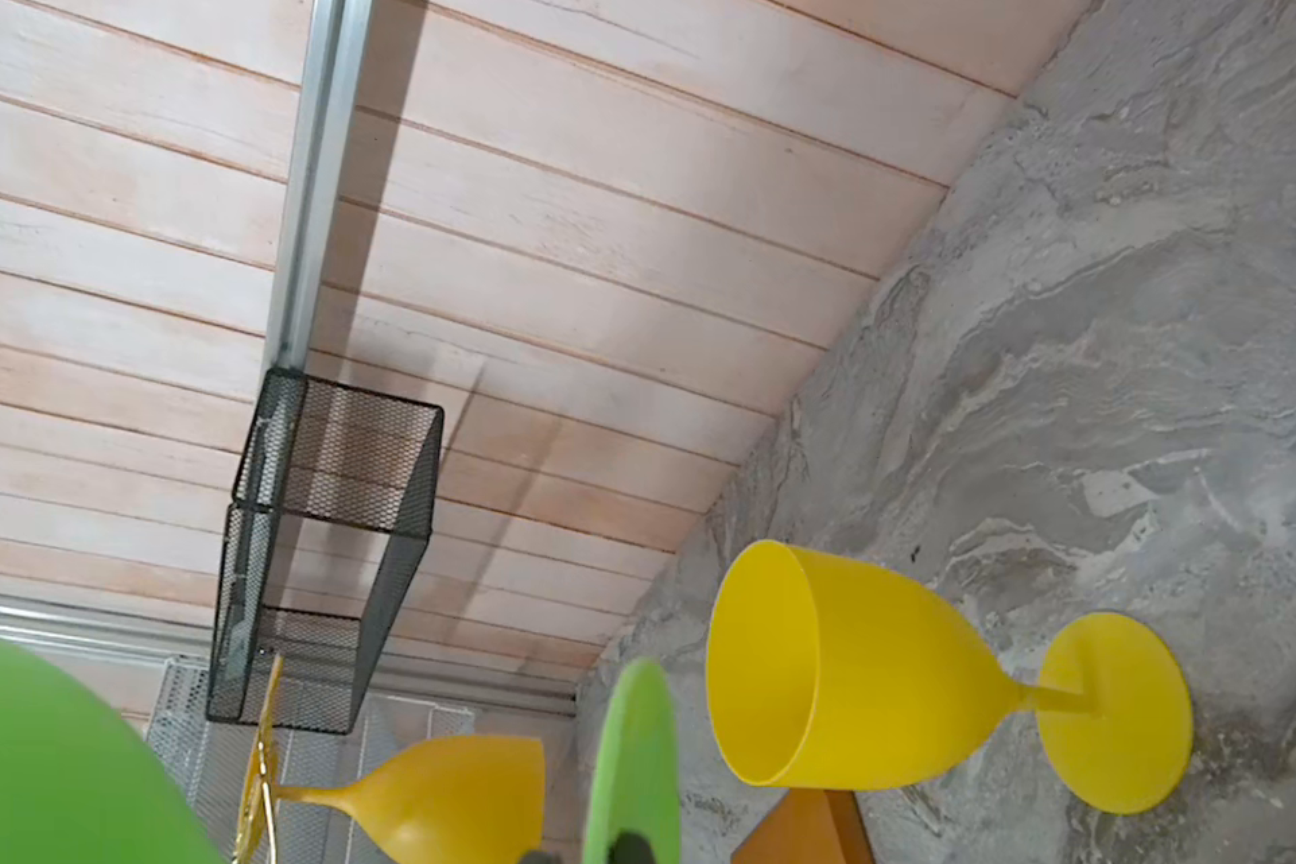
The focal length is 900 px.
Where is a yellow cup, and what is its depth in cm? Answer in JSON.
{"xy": [864, 690], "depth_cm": 31.1}
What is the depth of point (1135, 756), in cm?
36.9
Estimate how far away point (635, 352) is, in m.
0.704
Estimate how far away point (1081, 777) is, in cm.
39.1
